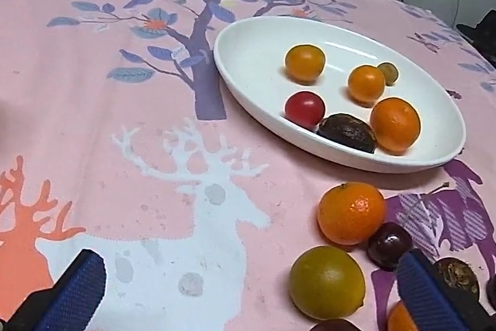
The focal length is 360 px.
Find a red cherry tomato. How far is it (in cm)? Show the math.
Pixel: (305, 108)
Endpoints: (287, 100), (323, 117)
Size in pixels = √((323 − 287)² + (117 − 100)²) = 40 px
Physical size ≈ 3.1 cm
Depth = focal length × physical size ÷ size in pixels = 360 × 3.1 ÷ 40 = 27.9 cm
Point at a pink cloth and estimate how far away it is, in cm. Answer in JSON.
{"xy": [94, 58], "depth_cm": 31.1}
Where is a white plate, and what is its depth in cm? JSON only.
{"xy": [250, 50], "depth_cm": 36.1}
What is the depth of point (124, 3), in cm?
41.3
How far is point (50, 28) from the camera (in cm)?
33.4
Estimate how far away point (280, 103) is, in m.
0.31
